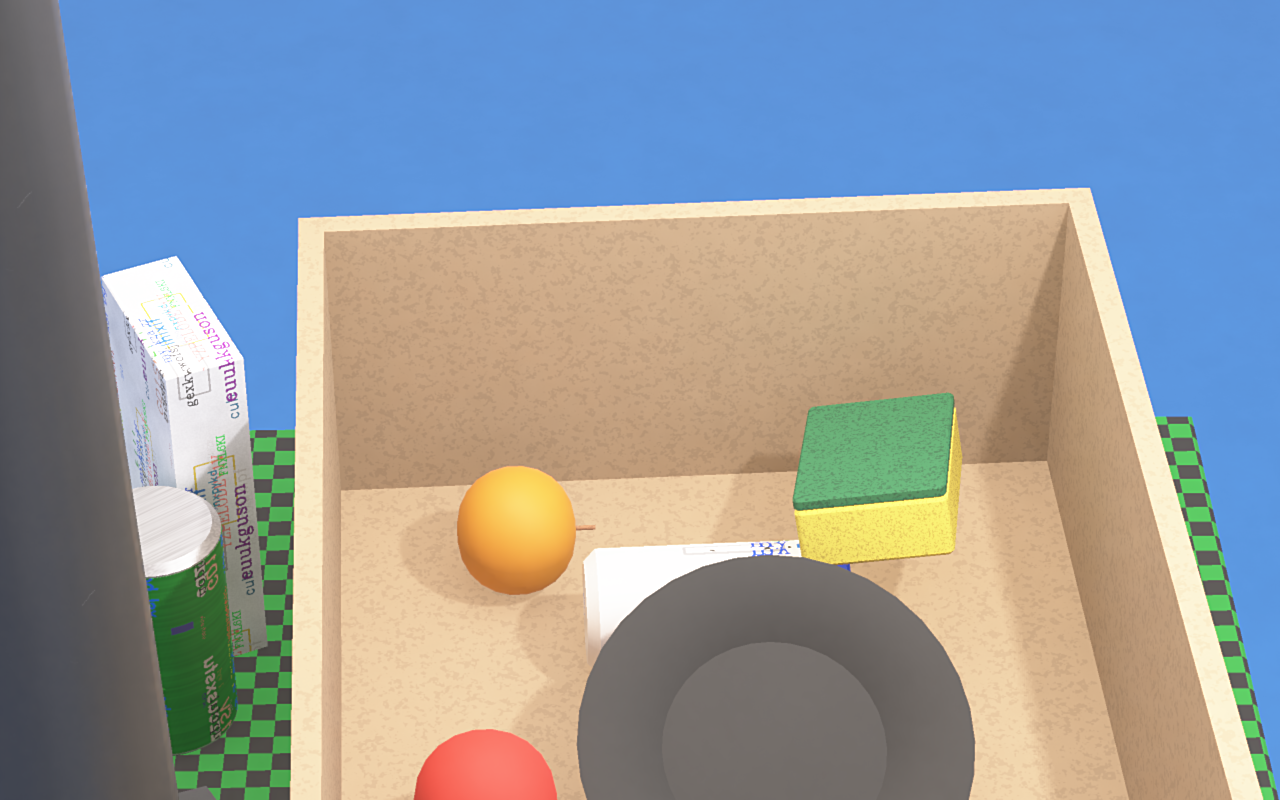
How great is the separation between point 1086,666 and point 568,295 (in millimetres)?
321

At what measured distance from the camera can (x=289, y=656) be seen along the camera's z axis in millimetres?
1840

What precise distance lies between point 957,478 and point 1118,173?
1485mm

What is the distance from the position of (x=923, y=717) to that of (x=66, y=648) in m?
0.497

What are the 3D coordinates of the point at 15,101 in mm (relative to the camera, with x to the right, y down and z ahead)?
(-218, -104, 1286)

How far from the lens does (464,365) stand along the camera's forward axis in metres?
1.893

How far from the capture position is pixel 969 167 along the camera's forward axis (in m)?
3.280

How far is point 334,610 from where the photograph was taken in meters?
1.766

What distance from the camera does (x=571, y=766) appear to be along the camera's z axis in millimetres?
1773

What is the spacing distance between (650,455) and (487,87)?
1.487 m

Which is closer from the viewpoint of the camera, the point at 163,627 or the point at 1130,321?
the point at 163,627

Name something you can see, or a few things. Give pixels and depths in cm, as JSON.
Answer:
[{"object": "sponge", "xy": [879, 480], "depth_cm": 177.7}]

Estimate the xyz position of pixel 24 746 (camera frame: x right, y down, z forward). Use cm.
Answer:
(-23.4, 13.2, 140.0)

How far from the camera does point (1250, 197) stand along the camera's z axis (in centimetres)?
324.2

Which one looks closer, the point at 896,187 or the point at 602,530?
the point at 602,530

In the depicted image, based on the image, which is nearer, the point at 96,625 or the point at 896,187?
the point at 96,625

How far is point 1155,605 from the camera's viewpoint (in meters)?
1.667

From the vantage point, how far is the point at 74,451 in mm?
1352
